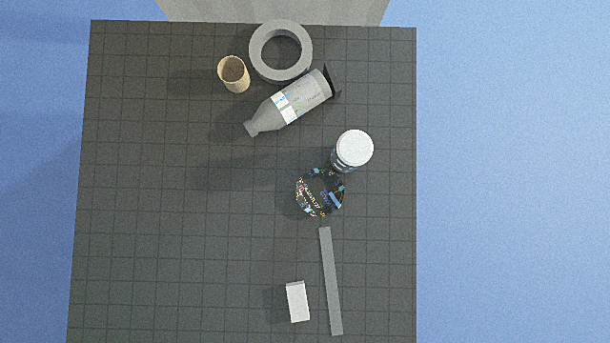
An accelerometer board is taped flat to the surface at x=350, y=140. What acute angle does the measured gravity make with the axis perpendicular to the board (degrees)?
0°.

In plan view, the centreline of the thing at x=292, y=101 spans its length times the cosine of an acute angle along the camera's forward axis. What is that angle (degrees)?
57°.

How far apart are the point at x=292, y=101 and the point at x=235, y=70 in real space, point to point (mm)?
133 mm.

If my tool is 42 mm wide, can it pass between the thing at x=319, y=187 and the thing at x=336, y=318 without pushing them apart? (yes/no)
No.

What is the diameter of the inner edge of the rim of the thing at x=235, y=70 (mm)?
45 mm.

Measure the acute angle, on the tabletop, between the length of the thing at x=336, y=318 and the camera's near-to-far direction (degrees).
7°.

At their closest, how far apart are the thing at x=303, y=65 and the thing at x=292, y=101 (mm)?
9 mm.

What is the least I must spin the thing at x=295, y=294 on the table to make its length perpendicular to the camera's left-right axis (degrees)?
10°.

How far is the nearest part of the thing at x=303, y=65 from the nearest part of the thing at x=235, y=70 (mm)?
13 mm.

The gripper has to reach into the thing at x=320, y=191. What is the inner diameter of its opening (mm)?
83 mm.

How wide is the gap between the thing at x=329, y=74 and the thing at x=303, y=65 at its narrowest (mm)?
27 mm.

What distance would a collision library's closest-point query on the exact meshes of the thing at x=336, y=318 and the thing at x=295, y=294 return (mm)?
34 mm.

